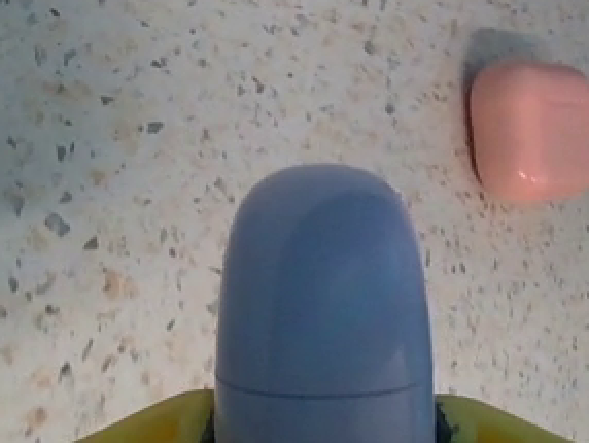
Determine whether the surface at x=93, y=58 is positioned farther from the camera than the surface at x=505, y=69.
no
Determine whether the surface at x=196, y=29 is positioned farther from the camera than the surface at x=371, y=297.
yes
Determine whether the surface at x=99, y=279 is positioned farther from the camera than the surface at x=318, y=1.
no
Determine the distance from the surface at x=99, y=279 to the surface at x=318, y=1. Answer in cm.
8.9
Estimate the camera's range to the surface at x=87, y=293. Answer in cm.
14.7
Estimate how far the surface at x=371, y=297 lies from the surface at x=87, y=293 in the physical scene. Answer in cm.
8.8
